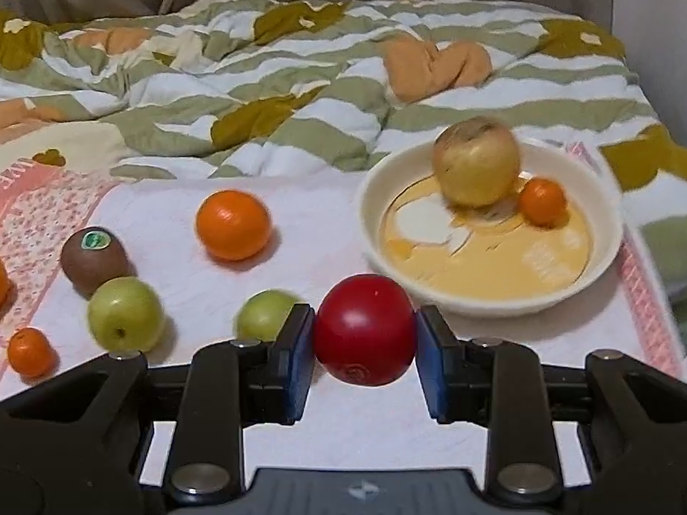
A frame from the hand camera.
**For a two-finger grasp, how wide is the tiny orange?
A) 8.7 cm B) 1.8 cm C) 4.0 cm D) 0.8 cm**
C

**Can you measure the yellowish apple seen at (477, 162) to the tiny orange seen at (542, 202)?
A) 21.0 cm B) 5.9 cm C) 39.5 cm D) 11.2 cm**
B

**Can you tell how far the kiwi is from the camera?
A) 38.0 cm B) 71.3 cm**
A

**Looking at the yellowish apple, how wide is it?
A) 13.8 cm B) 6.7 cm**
B

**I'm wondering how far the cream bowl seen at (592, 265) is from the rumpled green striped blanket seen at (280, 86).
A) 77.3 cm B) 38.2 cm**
A

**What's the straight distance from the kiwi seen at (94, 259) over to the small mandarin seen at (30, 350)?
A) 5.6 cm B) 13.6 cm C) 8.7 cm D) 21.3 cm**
C

